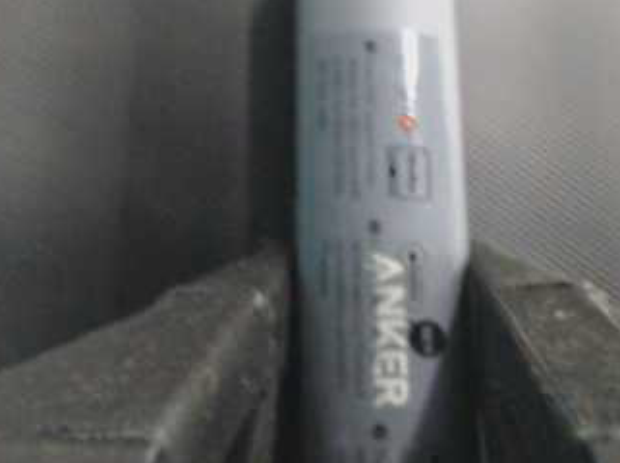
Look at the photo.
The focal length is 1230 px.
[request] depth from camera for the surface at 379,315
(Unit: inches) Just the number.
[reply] 5.7
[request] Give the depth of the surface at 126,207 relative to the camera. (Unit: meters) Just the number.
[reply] 0.149
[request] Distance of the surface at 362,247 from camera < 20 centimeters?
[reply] Yes.
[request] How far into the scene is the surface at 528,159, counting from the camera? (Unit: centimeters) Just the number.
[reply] 16.2
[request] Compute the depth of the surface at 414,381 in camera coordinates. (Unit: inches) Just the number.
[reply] 5.6
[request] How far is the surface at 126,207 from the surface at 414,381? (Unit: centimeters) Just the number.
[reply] 4.0
